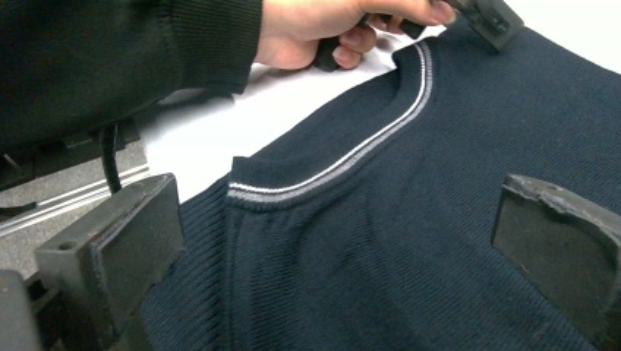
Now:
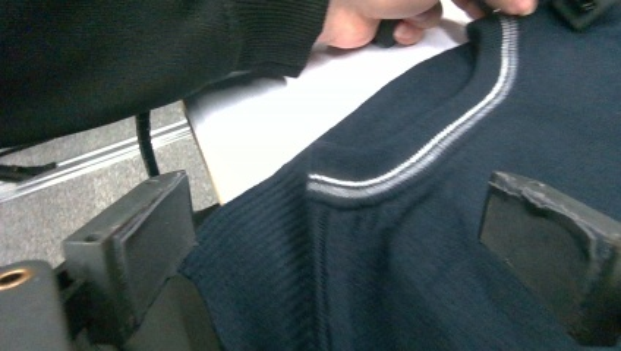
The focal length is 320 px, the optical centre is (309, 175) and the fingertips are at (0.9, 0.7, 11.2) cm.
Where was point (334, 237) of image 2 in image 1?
[245, 235]
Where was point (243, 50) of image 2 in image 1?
[186, 69]
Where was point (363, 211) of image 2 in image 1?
[276, 213]
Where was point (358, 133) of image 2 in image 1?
[287, 149]
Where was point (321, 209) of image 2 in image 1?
[236, 212]
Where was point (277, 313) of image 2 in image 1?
[190, 305]
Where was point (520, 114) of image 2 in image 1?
[430, 129]
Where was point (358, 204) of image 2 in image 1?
[271, 207]
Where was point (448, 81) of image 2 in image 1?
[373, 102]
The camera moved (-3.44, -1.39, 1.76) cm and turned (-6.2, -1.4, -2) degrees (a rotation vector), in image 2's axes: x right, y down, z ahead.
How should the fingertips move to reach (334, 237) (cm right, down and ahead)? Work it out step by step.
Match in image 1: (245, 235)
Lens distortion: small
Corrected for the turn = (245, 235) rotated by (6.2, 1.4, 2) degrees = (253, 197)
Parallax in x = 253 - 334 = -81 px
Pixels from centre = 253 - 309 = -56 px
Depth = (focal length · move right - pixels from centre · move ahead) / parallax = (320 · (-3.44) - (-56) · 1.76) / (-81) = (-1100.8 - (-98.56)) / (-81) = -1002.24 / (-81) = 12.4 cm
Right of the camera = (x - centre x) · depth / focal length = (334 - 309) · 12.4 / 320 = 1.0 cm
Down from the camera = (y - centre y) · depth / focal length = (237 - 175) · 12.4 / 320 = 2.4 cm
Offset = (right, down, depth) - fingertips = (1.0, 2.4, 12.4) - (0.9, 0.7, 11.2) = (0.1, 1.7, 1.2) cm
Would closing now pinch that exact spot? no
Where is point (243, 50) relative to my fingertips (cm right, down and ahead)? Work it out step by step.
Match in image 1: (186, 69)
Lens distortion: small
Corrected for the turn = (186, 69) rotated by (6.2, 1.4, 2) degrees = (194, 26)
Parallax in x = 194 - 243 = -49 px
Pixels from centre = 194 - 309 = -115 px
Depth = (focal length · move right - pixels from centre · move ahead) / parallax = (320 · (-3.44) - (-115) · 1.76) / (-49) = (-1100.8 - (-202.4)) / (-49) = -898.4 / (-49) = 18.3 cm
Right of the camera = (x - centre x) · depth / focal length = (243 - 309) · 18.3 / 320 = -3.8 cm
Down from the camera = (y - centre y) · depth / focal length = (50 - 175) · 18.3 / 320 = -7.1 cm
Offset = (right, down, depth) - fingertips = (-3.8, -7.1, 18.3) - (0.9, 0.7, 11.2) = (-4.7, -7.8, 7.1) cm
Would closing now pinch that exact spot? no
